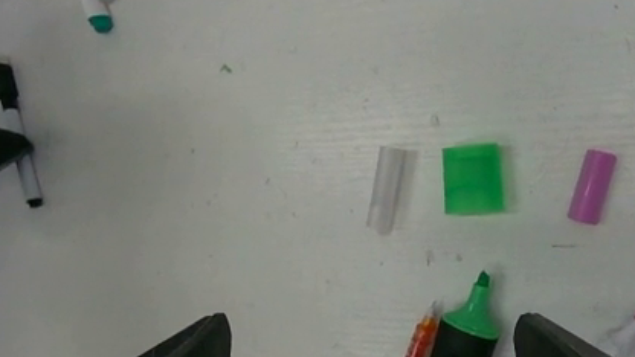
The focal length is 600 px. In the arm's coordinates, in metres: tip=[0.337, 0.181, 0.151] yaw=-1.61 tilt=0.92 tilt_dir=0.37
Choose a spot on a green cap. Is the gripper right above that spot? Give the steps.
Green cap: at (472, 167)
Spot straight below the gripper: (515, 254)
Offset right in the image ≈ -0.017 m
Offset up in the image ≈ 0.039 m
Image right, in the arm's axes = (cos(yaw), sin(yaw)) = (cos(-1.61), sin(-1.61)) = (-0.039, -0.999)
Image up, in the arm's axes = (-sin(yaw), cos(yaw)) = (0.999, -0.039)
Move = offset right × image right + offset up × image up = -0.017 × (-0.039, -0.999) + 0.039 × (0.999, -0.039) = (0.040, 0.015) m
Target = tip + move = (0.337, 0.181) + (0.040, 0.015) = (0.377, 0.196) m
Length of the move = √(0.040² + 0.015²) = 0.043 m
Lined up (within 0.02 m)? 0.043 ≥ 0.02, so no
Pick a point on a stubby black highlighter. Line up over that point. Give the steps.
Stubby black highlighter: at (467, 334)
Spot straight below the gripper: (515, 254)
Offset right in the image ≈ -0.017 m
Offset up in the image ≈ -0.036 m
Image right, in the arm's axes = (cos(yaw), sin(yaw)) = (cos(-1.61), sin(-1.61)) = (-0.039, -0.999)
Image up, in the arm's axes = (-sin(yaw), cos(yaw)) = (0.999, -0.039)
Move = offset right × image right + offset up × image up = -0.017 × (-0.039, -0.999) + (-0.036) × (0.999, -0.039) = (-0.035, 0.018) m
Target = tip + move = (0.337, 0.181) + (-0.035, 0.018) = (0.302, 0.199) m
Length of the move = √((-0.035)² + 0.018²) = 0.039 m
Lined up before the move (within 0.02 m)? 0.039 ≥ 0.02, so no
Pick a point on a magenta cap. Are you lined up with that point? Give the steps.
Magenta cap: at (597, 171)
Spot straight below the gripper: (515, 254)
Offset right in the image ≈ 0.036 m
Offset up in the image ≈ 0.036 m
Image right, in the arm's axes = (cos(yaw), sin(yaw)) = (cos(-1.61), sin(-1.61)) = (-0.039, -0.999)
Image up, in the arm's axes = (-sin(yaw), cos(yaw)) = (0.999, -0.039)
Move = offset right × image right + offset up × image up = 0.036 × (-0.039, -0.999) + 0.036 × (0.999, -0.039) = (0.035, -0.037) m
Target = tip + move = (0.337, 0.181) + (0.035, -0.037) = (0.372, 0.144) m
Length of the move = √(0.035² + (-0.037)²) = 0.051 m
Lined up (within 0.02 m)? 0.051 ≥ 0.02, so no
